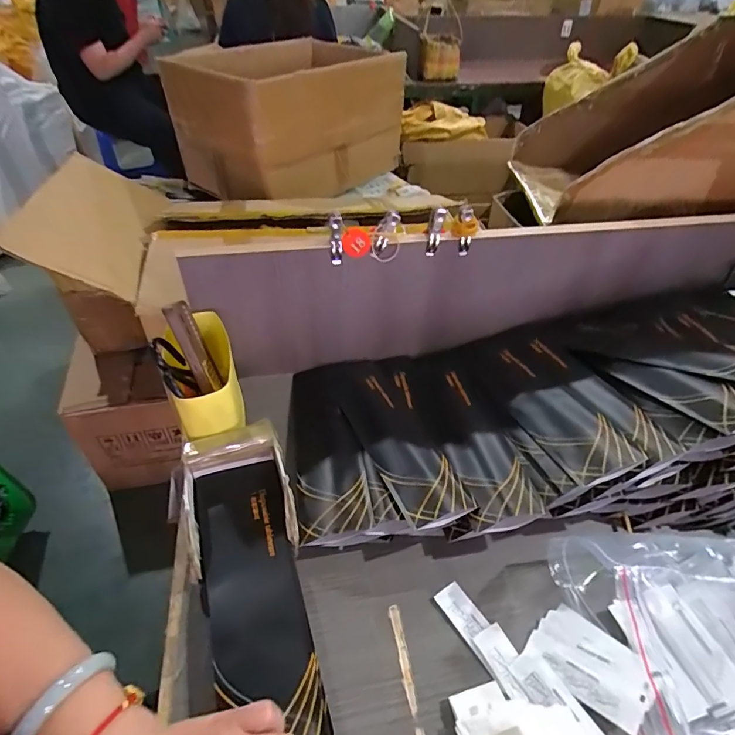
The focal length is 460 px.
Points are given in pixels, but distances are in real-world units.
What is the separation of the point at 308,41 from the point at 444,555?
1.233 metres

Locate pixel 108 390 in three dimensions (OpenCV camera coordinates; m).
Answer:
(-0.715, 0.064, 1.262)

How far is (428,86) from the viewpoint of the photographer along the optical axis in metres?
2.035

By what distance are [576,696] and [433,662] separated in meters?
0.118

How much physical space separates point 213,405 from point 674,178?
28.54 inches

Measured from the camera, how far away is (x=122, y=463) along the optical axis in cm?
117.4

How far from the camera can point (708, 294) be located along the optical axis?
2.311 feet

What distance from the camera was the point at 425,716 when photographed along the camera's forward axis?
0.376 m

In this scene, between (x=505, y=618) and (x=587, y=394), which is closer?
(x=505, y=618)

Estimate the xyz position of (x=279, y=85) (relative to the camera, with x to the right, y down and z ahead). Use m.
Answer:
(-0.157, -0.505, 0.818)

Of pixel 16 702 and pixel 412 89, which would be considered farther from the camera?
pixel 412 89

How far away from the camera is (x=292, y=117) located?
880mm

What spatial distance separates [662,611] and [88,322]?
121.4cm

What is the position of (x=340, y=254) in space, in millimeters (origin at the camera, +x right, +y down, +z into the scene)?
(-33, -137, 552)

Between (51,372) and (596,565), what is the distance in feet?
5.448

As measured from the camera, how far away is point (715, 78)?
862 millimetres

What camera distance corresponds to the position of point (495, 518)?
0.451m

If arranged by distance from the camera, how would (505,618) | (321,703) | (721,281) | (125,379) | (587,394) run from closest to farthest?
(321,703) < (505,618) < (587,394) < (721,281) < (125,379)

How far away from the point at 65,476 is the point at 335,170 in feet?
3.850

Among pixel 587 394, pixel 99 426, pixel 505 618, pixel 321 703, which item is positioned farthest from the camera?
pixel 99 426

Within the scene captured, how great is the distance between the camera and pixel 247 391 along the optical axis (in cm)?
66.6

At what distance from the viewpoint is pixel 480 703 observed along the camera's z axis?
370 mm

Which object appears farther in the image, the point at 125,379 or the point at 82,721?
the point at 125,379
